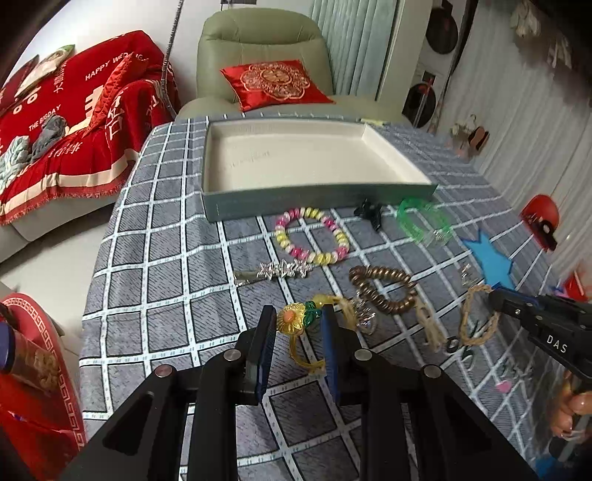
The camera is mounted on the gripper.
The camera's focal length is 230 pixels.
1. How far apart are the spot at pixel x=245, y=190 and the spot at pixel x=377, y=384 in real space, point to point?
7 inches.
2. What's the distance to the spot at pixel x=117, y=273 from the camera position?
6 inches.
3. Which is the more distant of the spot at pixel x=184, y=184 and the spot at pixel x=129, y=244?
The spot at pixel x=184, y=184.
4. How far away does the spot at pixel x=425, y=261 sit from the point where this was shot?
9 inches.
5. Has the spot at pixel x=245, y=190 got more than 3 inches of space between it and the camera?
Yes.
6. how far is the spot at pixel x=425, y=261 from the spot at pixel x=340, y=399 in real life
8 inches.
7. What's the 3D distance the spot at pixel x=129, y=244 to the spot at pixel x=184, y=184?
4 inches.
